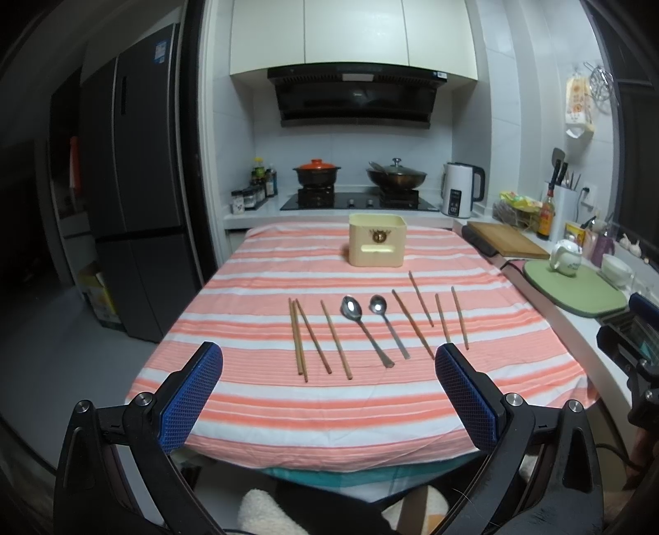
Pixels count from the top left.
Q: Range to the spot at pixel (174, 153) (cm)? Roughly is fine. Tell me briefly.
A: It's 88 centimetres away.
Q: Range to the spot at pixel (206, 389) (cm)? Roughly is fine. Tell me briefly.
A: It's 9 centimetres away.
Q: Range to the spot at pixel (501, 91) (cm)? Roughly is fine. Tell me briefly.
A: It's 77 centimetres away.
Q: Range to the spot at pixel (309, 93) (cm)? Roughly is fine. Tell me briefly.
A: It's 113 centimetres away.
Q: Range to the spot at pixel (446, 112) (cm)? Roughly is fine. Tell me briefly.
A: It's 127 centimetres away.
